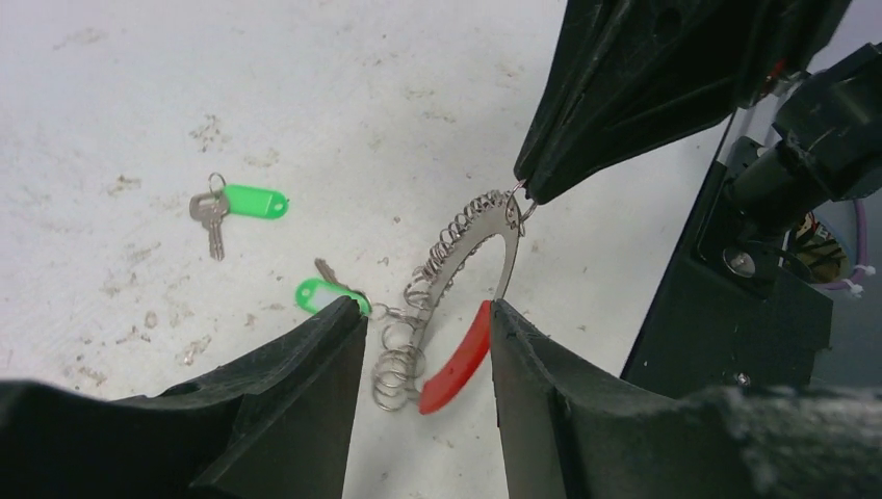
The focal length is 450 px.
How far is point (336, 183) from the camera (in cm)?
34.1
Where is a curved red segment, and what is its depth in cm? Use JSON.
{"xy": [442, 387], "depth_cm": 21.7}
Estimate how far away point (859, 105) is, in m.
0.305
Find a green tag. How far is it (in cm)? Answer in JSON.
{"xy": [261, 203], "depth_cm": 31.5}
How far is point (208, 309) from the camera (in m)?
0.273
